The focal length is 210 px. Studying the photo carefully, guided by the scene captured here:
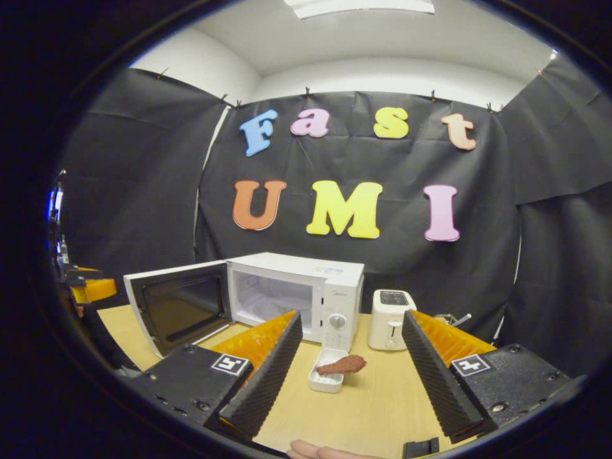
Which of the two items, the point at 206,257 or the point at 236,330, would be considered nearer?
the point at 236,330

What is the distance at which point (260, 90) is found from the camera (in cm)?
152.5

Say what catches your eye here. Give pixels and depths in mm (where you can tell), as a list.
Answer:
- small white dish (325, 381): 319 mm
- door (178, 306)

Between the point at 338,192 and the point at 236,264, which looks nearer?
the point at 236,264

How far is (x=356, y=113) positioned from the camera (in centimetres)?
102.9

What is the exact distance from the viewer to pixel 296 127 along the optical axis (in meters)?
1.115

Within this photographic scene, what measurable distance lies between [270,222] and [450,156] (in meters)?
1.058

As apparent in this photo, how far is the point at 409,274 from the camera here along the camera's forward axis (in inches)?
33.14

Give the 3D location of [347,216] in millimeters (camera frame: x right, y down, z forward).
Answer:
(206, -74, 997)

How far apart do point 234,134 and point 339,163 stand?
0.765m

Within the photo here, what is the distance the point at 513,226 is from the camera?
62.1 centimetres

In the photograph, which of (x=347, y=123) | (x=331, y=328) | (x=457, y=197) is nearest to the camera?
(x=331, y=328)

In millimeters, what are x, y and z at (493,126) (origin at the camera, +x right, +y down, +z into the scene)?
(1085, -753, 685)

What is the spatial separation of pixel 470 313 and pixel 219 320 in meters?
1.102

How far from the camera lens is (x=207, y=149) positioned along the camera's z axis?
115.8 cm

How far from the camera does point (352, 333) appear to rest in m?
0.509

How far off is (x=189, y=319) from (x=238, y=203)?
32.63 inches

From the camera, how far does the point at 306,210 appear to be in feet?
3.496
